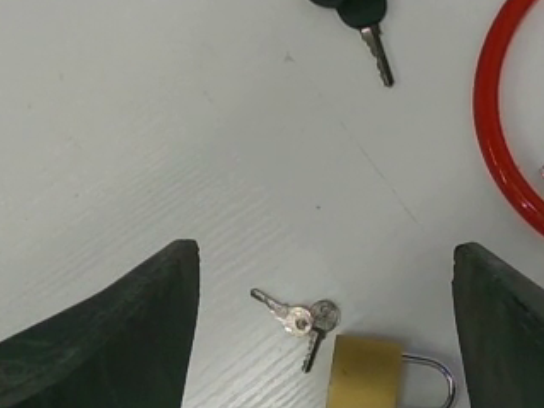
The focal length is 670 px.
Query: Measure the point at 343,156 to the point at 428,388, straight line. Use inches. Answer in a sentence.
Result: Measured in 3D, the distance from the point at 343,156 to the point at 428,388 is 4.6 inches.
Query: Please report the distance between the lens and the point at 268,134. Use inches. Answer in a sentence.
Result: The distance between the lens and the point at 268,134 is 13.4 inches.
Query: For this image, determine the depth of the point at 428,388. Use inches. Answer in a sentence.
Result: Measured from the camera, the point at 428,388 is 12.0 inches away.
